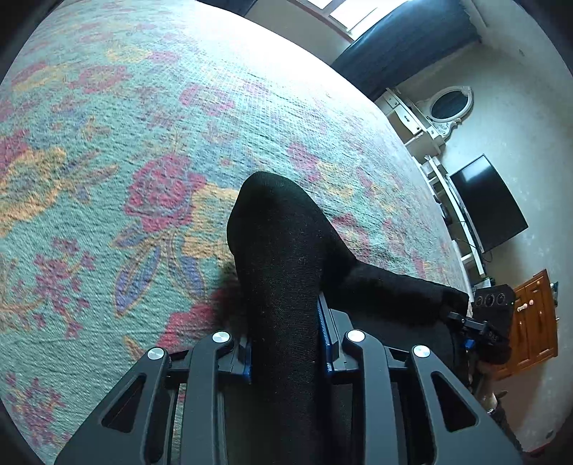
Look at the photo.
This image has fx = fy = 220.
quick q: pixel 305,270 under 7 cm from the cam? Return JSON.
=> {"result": false}
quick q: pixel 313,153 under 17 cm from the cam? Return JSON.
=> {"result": false}
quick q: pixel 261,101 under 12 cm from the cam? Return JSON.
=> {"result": false}
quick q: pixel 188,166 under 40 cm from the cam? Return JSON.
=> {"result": true}
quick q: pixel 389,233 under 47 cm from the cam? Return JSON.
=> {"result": true}
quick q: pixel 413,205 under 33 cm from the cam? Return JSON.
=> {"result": false}
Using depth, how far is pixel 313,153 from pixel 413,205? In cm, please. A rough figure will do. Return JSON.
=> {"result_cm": 39}
